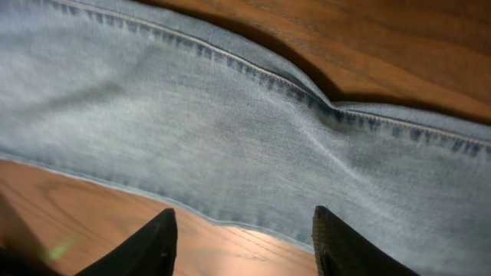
Operator: What's the depth of the jeans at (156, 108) in this frame?
Robot: 0.225 m.
Operator: Relative to the hand, does the jeans fall on the left or right?
Robot: Left.
